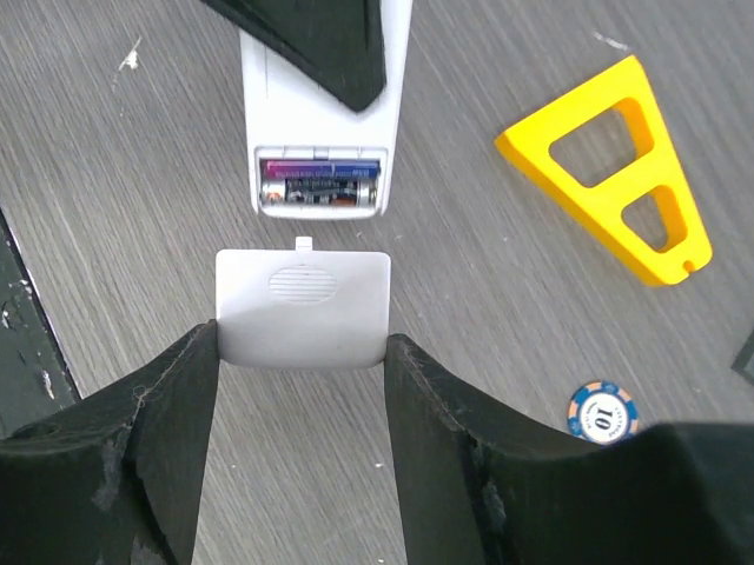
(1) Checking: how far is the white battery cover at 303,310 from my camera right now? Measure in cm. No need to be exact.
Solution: The camera is 14cm from the white battery cover at 303,310.
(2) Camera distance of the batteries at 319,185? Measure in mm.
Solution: Roughly 191mm from the viewpoint.
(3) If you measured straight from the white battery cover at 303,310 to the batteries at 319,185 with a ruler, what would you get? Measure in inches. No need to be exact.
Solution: Around 3in.
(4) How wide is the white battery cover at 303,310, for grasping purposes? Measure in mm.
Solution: 48mm, roughly.
